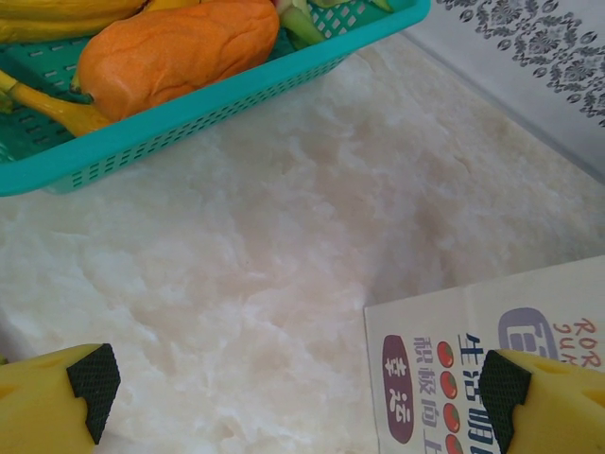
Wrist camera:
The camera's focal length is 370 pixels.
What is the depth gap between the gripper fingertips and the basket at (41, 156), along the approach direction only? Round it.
The remaining forward travel before the fingers are even with the basket is 8 cm.

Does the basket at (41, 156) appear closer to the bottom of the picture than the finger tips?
No.

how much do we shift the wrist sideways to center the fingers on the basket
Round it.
Lining my fingers up with the basket takes a sideways move of 11 cm left.

